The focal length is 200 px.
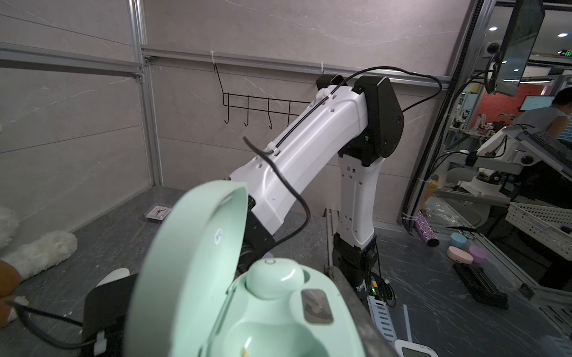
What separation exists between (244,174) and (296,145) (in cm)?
6.3

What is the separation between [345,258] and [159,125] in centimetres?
80.9

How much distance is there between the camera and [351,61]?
0.62 m

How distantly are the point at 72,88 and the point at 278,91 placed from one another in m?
0.57

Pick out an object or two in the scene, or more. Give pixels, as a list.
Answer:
- case (272, 327)

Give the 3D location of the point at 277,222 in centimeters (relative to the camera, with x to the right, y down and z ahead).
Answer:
(-0.8, 5.2, 21.0)

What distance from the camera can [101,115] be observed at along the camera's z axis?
0.62 m

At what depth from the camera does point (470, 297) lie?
0.50 meters

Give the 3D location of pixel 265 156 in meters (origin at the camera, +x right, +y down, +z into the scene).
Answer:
(-0.021, -0.012, 0.209)

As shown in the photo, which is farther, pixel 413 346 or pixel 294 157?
pixel 413 346

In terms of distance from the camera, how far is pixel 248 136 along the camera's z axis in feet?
2.47

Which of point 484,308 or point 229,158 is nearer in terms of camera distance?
point 484,308

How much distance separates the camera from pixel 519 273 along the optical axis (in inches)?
23.10

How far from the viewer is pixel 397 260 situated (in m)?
0.59

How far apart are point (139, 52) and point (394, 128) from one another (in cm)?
83.8

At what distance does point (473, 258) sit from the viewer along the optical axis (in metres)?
0.60

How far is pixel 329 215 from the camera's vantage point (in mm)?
764

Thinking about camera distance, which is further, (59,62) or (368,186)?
(59,62)
